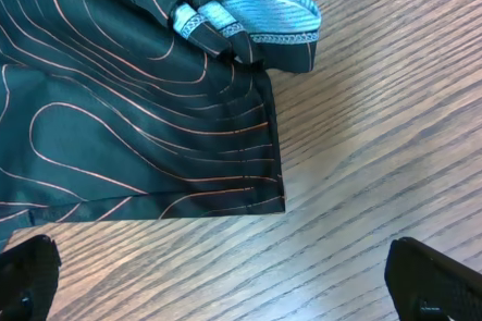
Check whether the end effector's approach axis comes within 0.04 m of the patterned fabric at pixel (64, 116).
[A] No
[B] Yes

A

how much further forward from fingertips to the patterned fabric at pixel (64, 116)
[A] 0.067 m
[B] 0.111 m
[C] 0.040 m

B

